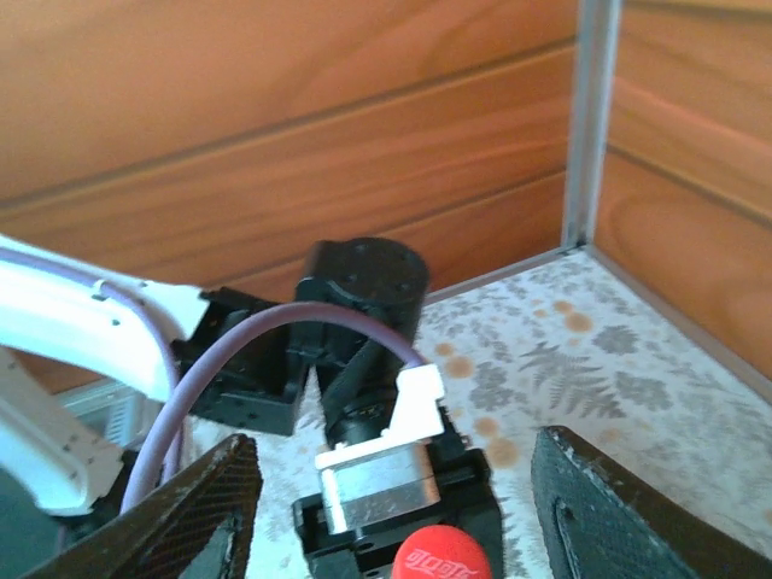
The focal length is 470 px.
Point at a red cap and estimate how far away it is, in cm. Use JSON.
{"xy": [440, 556], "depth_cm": 13.9}
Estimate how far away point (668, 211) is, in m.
0.680
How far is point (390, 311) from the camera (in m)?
0.233
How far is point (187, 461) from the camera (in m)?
0.642
